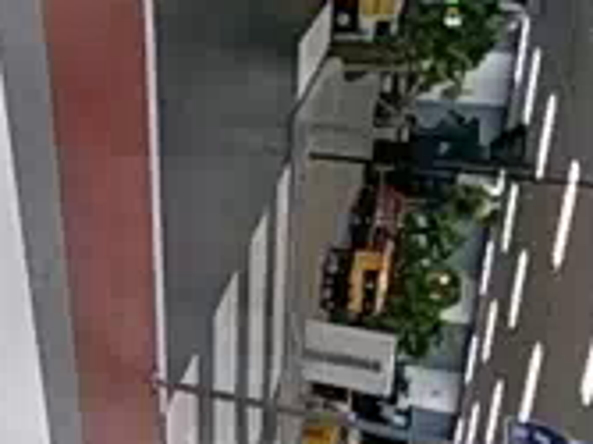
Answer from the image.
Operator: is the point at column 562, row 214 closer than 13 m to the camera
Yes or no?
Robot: Yes.
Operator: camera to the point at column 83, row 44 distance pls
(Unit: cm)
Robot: 252.8 cm.
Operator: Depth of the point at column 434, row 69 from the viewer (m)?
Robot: 9.172 m.
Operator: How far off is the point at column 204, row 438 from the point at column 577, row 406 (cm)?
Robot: 413.2 cm.
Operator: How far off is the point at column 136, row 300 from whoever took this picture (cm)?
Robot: 337.6 cm.
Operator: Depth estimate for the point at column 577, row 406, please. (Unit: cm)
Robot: 762.2 cm.
